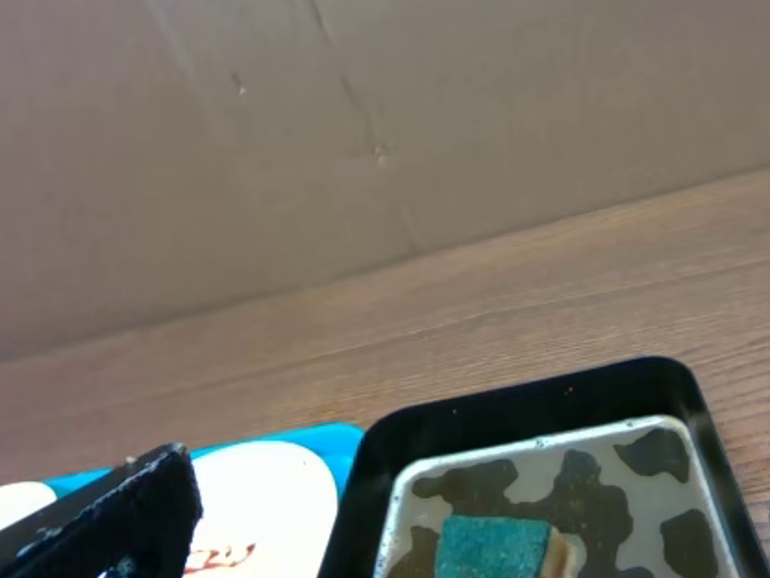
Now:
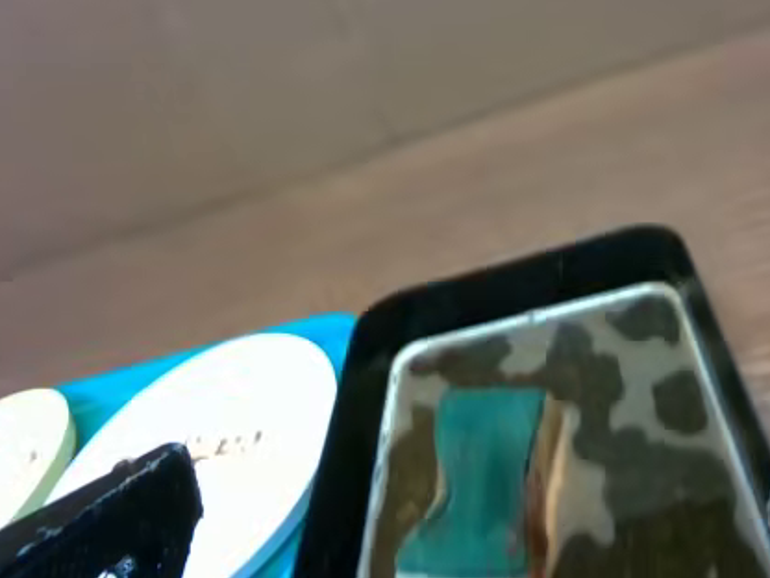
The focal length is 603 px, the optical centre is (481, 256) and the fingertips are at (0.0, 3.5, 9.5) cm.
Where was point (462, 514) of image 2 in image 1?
out of view
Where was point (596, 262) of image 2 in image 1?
[606, 390]
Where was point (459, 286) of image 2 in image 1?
[469, 406]
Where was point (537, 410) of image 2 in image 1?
[542, 543]
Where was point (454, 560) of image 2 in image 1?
out of view
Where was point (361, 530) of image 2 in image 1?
out of view
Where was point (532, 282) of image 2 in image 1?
[540, 407]
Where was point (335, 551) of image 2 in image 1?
out of view
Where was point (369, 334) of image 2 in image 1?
[374, 450]
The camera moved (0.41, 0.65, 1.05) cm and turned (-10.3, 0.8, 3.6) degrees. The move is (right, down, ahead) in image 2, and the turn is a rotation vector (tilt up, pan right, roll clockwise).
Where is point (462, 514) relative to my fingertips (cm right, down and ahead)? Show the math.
Same point in image 1: out of view, so can't triangulate
Estimated depth: about 24.0 cm
Right of the camera = (x - centre x) * depth / focal length = (462 - 481) * 24.0 / 603 = -0.8 cm
Down from the camera = (y - centre y) * depth / focal length = (514 - 256) * 24.0 / 603 = 10.3 cm
Offset = (right, down, depth) - fingertips = (-0.8, 10.3, 24.0) - (0.0, 3.5, 9.5) = (-0.8, 6.8, 14.5) cm
Between the fingers? no
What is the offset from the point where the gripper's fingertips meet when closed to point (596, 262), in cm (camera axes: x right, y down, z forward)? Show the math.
Same point in image 1: (606, 390)
Lens distortion: small, but the parallax is too slight for a reliable depth
Estimated depth: about 33.2 cm
Right of the camera = (x - centre x) * depth / focal length = (596 - 481) * 33.2 / 603 = 6.3 cm
Down from the camera = (y - centre y) * depth / focal length = (262 - 256) * 33.2 / 603 = 0.3 cm
Offset = (right, down, depth) - fingertips = (6.3, 0.3, 33.2) - (0.0, 3.5, 9.5) = (6.3, -3.2, 23.7) cm
Between the fingers? no
